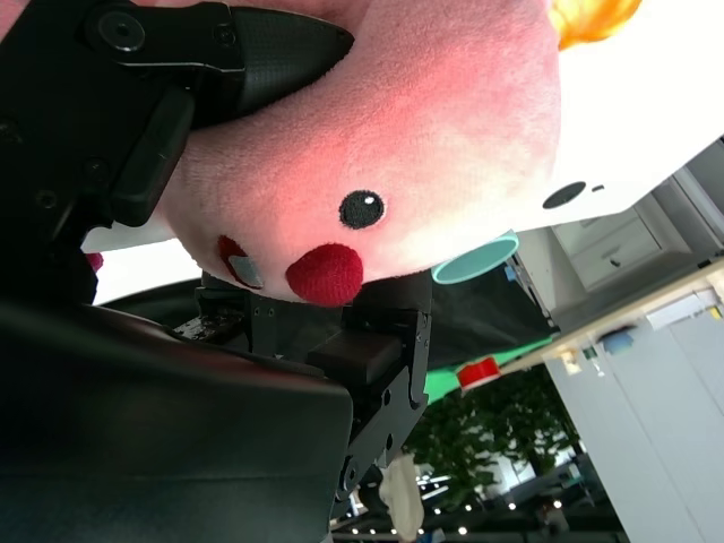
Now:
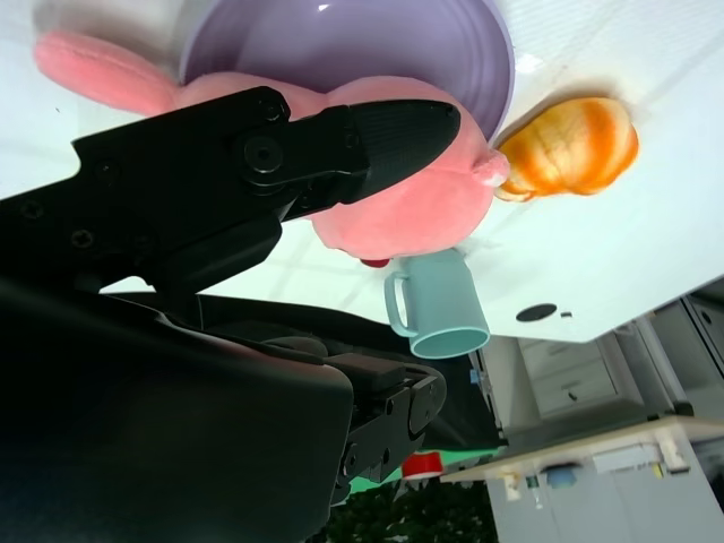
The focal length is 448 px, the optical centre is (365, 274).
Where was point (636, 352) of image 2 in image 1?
[674, 200]
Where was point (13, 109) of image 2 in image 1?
out of view
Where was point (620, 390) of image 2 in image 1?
[664, 244]
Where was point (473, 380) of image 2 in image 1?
[510, 277]
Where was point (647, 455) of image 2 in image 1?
[702, 301]
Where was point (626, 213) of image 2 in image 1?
[653, 50]
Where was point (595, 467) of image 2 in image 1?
[650, 325]
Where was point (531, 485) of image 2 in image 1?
[589, 356]
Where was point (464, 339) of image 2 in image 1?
[491, 252]
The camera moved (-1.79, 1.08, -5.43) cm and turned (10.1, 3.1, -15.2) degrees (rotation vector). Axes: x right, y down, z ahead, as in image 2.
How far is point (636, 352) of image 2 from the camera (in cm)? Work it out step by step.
Same point in image 1: (674, 200)
Lens distortion: small
Without the rotation = (674, 200) rotated by (-10.1, -3.1, 15.2) degrees = (638, 357)
Disparity in y = 357 - 352 = 5 px, too small to triangulate
Estimated depth ≈ 190.1 cm
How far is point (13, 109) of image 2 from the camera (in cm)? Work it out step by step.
Same point in image 1: out of view, so can't triangulate
Estimated depth ≈ 27.2 cm
